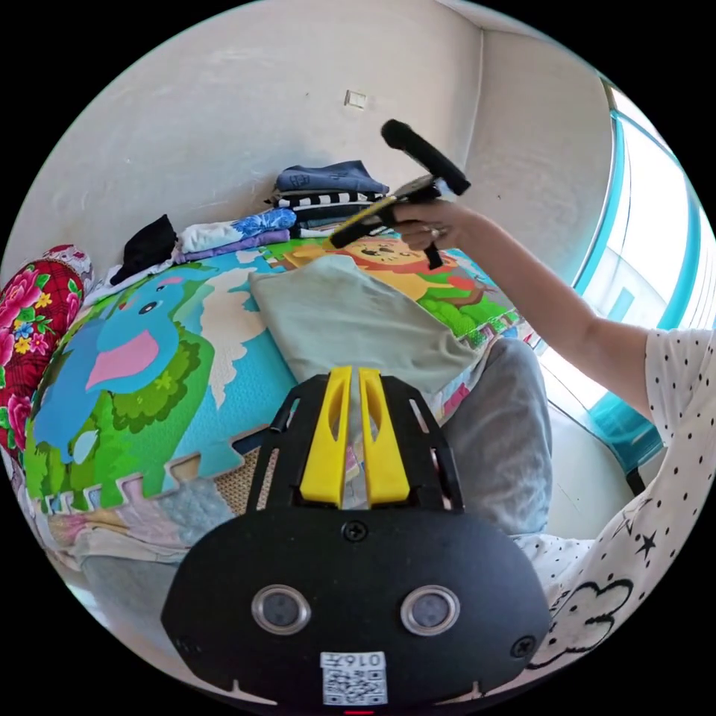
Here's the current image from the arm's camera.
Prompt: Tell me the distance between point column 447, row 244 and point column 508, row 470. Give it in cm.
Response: I'd say 40 cm.

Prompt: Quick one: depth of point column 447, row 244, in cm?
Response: About 26 cm.

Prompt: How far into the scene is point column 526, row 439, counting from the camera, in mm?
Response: I'd say 294 mm.

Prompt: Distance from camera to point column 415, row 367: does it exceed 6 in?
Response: Yes.

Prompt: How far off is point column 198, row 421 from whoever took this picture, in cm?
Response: That's 20 cm.

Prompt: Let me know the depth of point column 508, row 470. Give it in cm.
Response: About 30 cm.

